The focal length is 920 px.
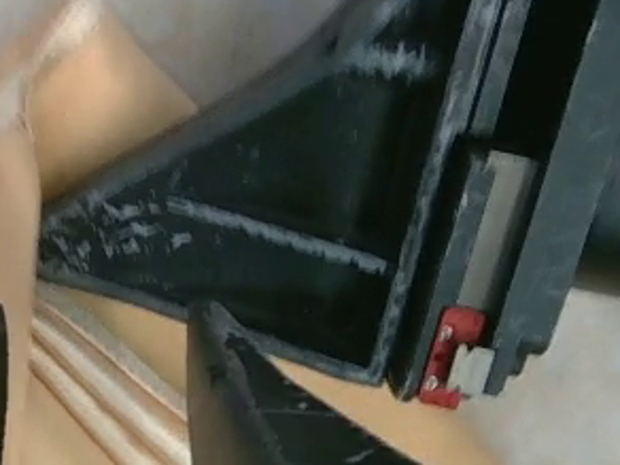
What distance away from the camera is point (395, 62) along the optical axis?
178 millimetres

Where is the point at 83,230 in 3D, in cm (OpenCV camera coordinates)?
(-4.7, 0.0, 18.8)

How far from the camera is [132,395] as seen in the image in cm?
21.0

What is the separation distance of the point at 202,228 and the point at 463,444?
109 millimetres

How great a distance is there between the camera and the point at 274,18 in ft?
0.795

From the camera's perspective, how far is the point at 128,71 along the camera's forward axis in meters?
0.202

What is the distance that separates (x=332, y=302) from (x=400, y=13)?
2.27 inches

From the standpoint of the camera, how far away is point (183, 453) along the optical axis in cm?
21.3

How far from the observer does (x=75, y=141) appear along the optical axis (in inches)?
7.78

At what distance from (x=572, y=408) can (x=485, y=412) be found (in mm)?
30

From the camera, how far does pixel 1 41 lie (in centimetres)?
20.6

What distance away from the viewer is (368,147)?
0.186 metres

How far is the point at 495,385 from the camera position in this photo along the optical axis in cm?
17.9

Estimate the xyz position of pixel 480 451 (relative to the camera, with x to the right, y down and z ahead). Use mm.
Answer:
(43, 59, 265)

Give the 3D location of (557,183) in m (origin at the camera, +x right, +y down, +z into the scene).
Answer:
(0.041, -0.009, 0.171)

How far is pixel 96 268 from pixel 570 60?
0.320 ft
